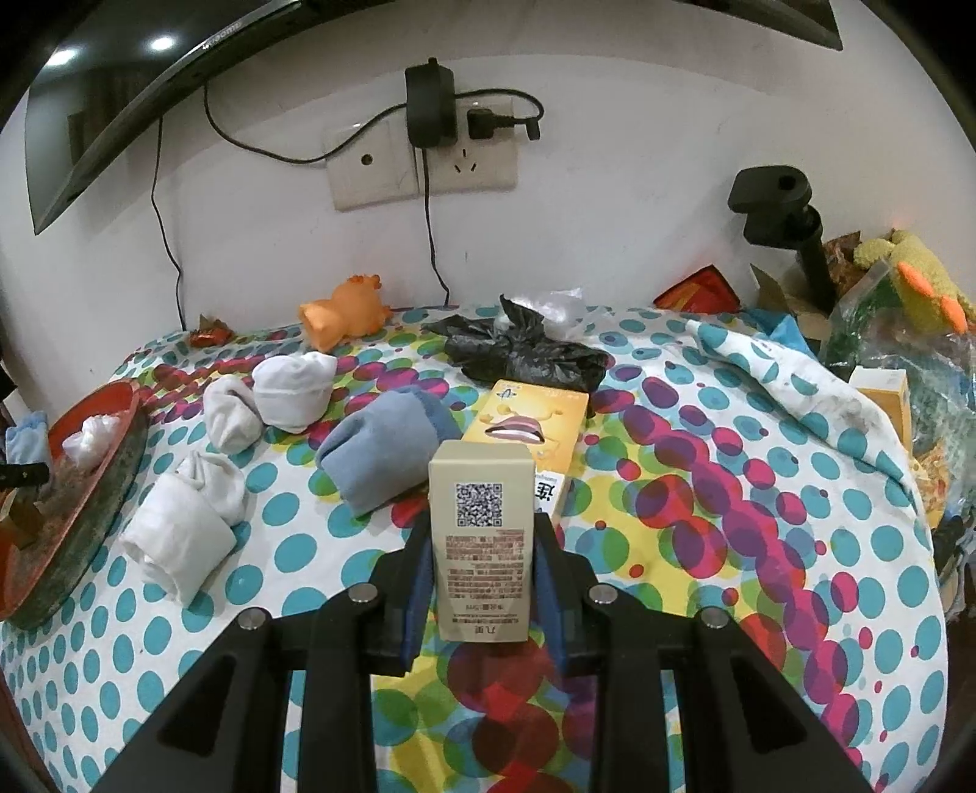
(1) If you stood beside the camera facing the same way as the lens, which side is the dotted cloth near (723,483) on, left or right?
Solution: Right.
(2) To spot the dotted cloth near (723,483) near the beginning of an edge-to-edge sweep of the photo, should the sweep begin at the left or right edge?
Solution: Right.
